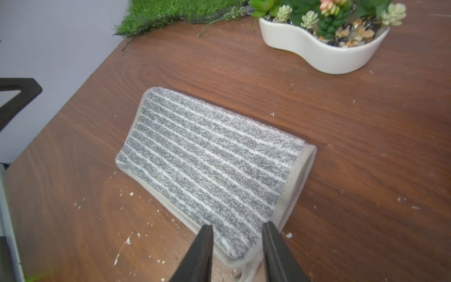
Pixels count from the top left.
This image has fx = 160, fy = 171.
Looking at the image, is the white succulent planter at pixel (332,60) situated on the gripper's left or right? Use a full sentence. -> The white succulent planter at pixel (332,60) is positioned to the gripper's right.
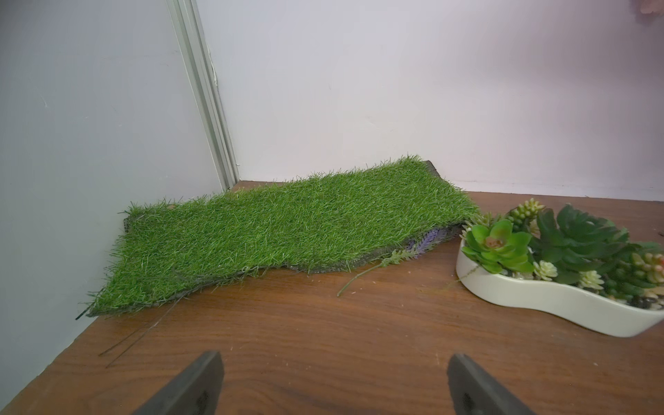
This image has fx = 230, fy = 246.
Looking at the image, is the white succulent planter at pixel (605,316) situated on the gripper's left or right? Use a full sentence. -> The white succulent planter at pixel (605,316) is positioned to the gripper's right.
